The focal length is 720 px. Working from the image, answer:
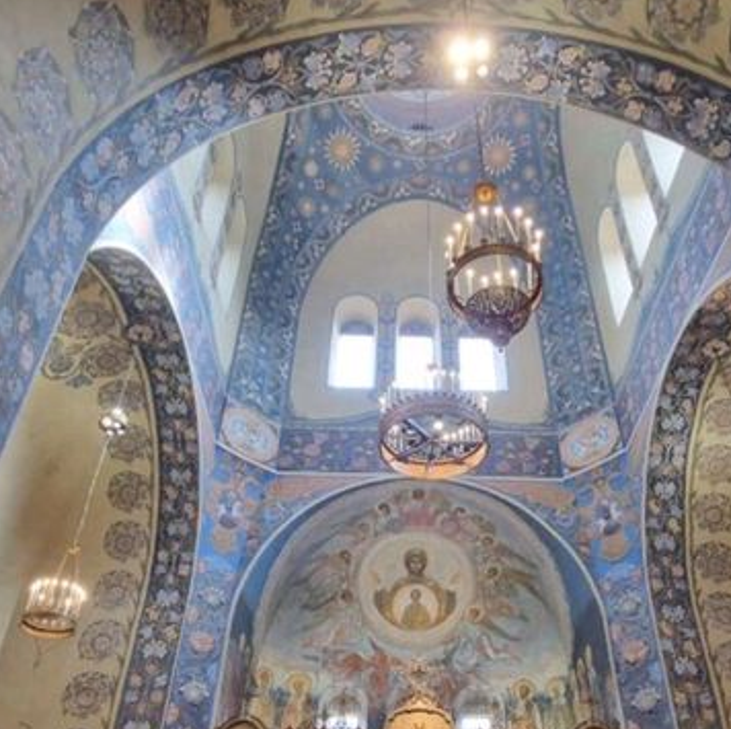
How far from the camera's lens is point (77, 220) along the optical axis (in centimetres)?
618

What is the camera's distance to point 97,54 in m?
6.10

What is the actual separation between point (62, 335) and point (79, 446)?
1981mm

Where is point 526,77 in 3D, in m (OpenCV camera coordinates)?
(1.62, -2.81, 7.33)

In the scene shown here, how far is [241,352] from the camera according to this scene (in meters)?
14.1

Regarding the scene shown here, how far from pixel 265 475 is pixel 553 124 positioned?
9.52m

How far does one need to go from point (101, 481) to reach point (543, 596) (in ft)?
26.8

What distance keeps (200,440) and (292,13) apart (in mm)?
6879

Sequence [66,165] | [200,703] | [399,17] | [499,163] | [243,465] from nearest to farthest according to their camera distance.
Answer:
1. [66,165]
2. [399,17]
3. [200,703]
4. [243,465]
5. [499,163]

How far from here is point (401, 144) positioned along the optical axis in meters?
16.7

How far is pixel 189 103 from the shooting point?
277 inches

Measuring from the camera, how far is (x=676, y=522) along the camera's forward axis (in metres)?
11.2

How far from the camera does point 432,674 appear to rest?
12.7 meters

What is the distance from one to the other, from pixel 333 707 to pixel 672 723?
19.4 ft

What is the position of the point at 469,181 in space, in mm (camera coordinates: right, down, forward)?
(2389, -4065, 16618)

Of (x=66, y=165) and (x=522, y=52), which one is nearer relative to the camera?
(x=66, y=165)

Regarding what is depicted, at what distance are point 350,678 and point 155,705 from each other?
3950 mm

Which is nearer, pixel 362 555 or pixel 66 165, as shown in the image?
pixel 66 165

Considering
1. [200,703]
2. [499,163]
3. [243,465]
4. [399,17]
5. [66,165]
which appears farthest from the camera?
[499,163]

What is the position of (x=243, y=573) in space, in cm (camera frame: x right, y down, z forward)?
(-204, 355, 1187)

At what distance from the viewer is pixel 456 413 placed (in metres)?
11.1

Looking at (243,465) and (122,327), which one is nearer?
(122,327)

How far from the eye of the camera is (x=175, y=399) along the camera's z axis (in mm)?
11507
